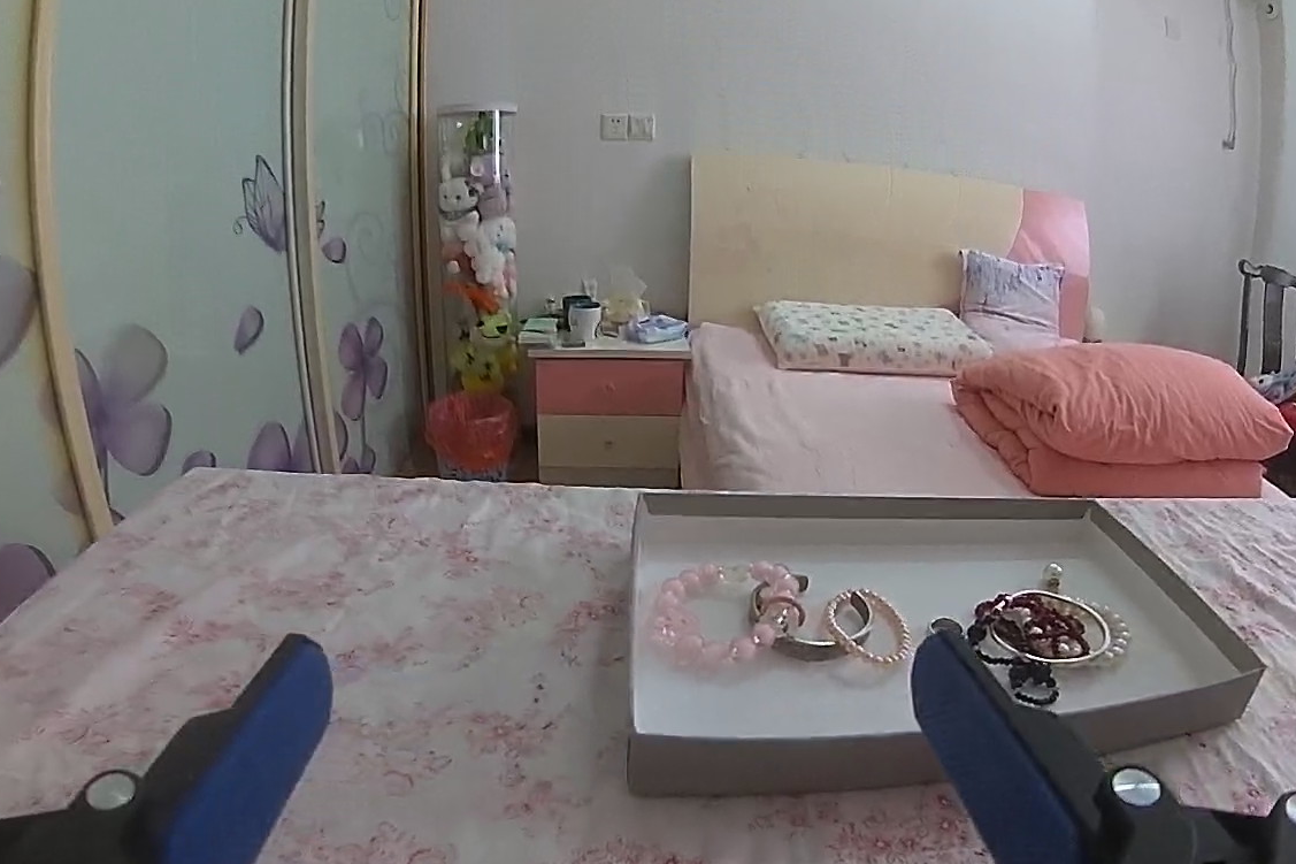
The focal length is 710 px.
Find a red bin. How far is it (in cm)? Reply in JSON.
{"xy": [469, 433], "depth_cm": 197.0}
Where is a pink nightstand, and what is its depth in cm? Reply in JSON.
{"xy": [611, 410], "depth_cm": 205.7}
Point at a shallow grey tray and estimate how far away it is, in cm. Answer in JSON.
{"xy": [858, 507], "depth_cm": 42.5}
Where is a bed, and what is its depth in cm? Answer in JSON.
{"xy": [812, 433], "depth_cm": 144.6}
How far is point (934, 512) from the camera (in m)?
0.42
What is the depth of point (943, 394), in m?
1.68
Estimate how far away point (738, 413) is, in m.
1.54
